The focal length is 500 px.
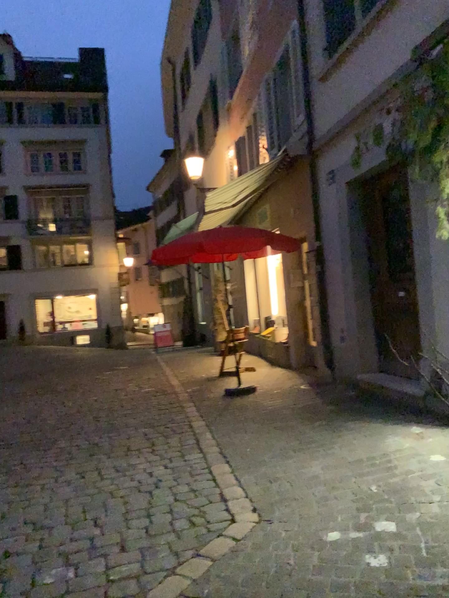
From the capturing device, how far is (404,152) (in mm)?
3775

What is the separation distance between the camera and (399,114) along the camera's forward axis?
151 inches

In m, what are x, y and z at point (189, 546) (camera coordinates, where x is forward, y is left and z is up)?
(2.62, 0.18, -1.34)

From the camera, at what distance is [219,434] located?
4484 mm

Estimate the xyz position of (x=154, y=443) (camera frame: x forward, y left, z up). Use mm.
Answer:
(4441, 618, -1354)

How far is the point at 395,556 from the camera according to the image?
2.30m

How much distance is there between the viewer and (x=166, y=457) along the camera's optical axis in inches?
160

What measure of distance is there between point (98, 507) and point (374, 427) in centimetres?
226

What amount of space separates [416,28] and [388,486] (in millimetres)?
3576

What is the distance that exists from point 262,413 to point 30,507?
2.39 meters

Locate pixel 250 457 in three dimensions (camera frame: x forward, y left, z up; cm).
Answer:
(382, -21, -127)

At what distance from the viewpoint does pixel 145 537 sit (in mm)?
2762

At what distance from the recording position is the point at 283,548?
2.48 meters

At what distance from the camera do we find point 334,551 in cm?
240

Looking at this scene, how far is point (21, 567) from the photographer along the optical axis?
8.36ft
